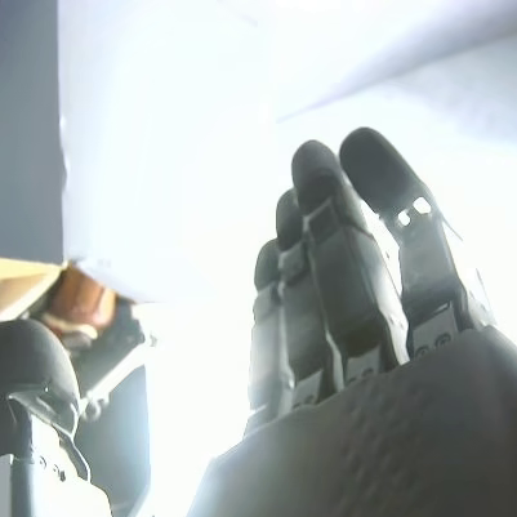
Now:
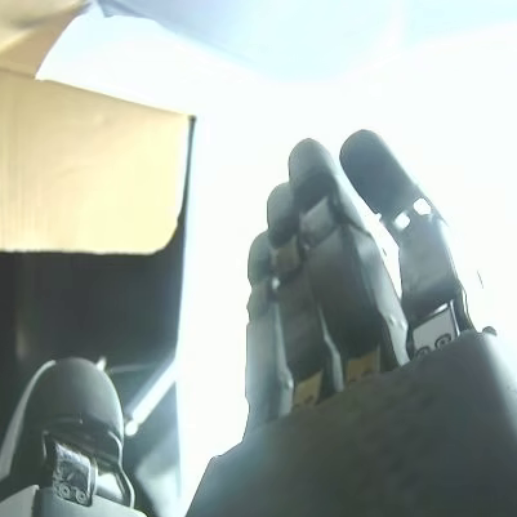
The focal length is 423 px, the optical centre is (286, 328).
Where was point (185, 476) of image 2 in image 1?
out of view
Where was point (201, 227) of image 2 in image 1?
[160, 366]
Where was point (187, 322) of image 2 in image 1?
[158, 455]
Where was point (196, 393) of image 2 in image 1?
out of view
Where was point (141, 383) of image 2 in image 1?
out of view
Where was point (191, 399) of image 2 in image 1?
out of view
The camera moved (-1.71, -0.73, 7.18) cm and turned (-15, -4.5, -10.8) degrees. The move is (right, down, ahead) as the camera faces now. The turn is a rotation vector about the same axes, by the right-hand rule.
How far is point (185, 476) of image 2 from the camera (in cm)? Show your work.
Same point in image 1: out of view, so can't triangulate
Depth ≈ 63.8 cm
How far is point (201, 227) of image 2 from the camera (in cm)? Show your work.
Same point in image 1: (160, 366)
Lens distortion: small
Corrected for the turn = (160, 366) rotated by (15, 4.5, 10.8) degrees = (199, 234)
Shift in y = 234 − 227 = 7 px, too small to triangulate
Depth ≈ 54.4 cm
